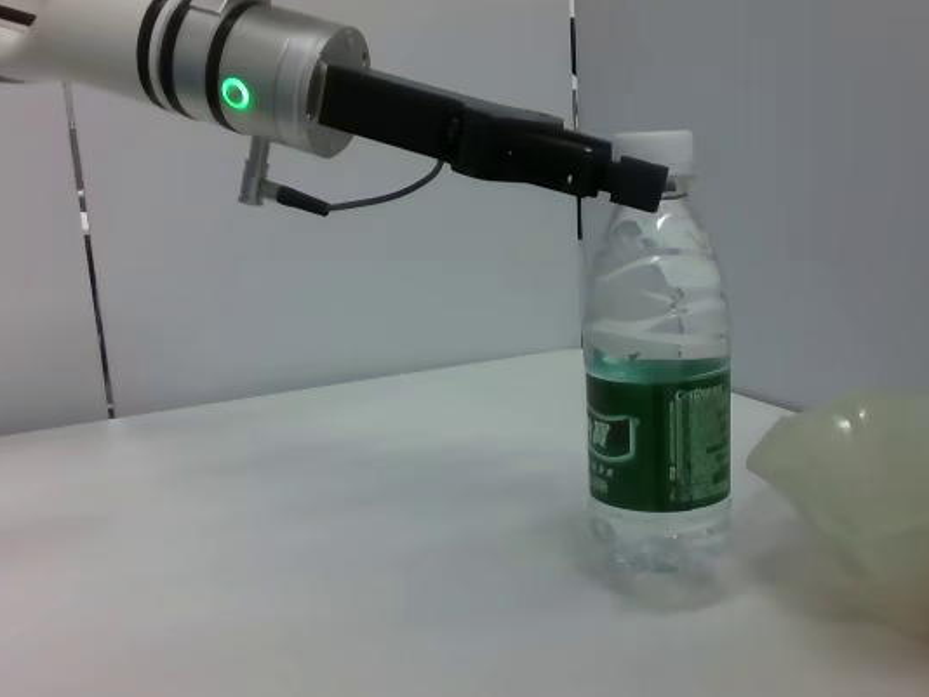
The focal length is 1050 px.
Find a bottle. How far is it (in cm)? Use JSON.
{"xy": [658, 317], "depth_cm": 41.6}
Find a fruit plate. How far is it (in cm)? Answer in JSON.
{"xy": [874, 466], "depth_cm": 50.1}
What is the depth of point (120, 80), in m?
0.439
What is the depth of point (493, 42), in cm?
87.2
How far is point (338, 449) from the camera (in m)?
0.638
